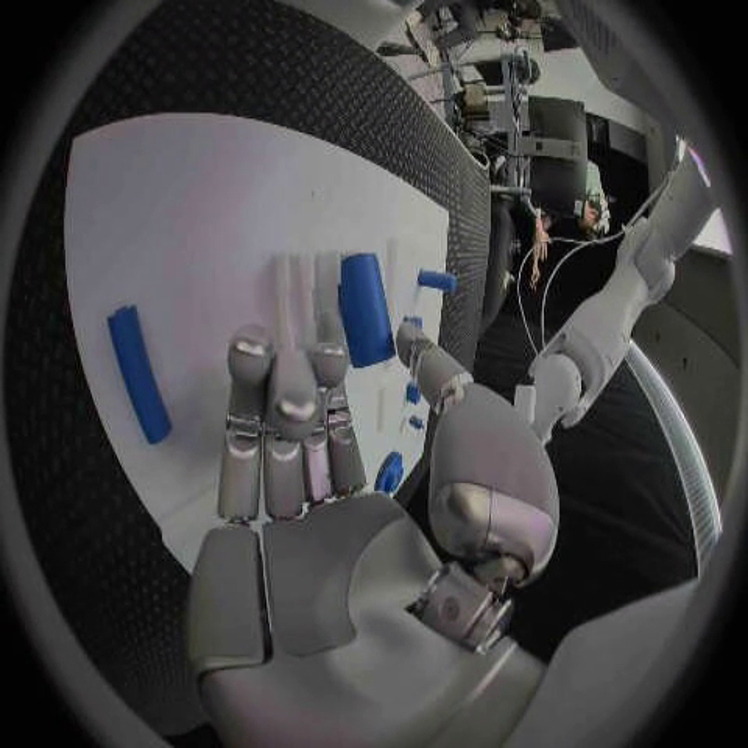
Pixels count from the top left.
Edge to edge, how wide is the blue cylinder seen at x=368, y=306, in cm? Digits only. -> 2.9
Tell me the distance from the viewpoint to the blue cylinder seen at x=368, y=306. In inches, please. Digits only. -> 5.2
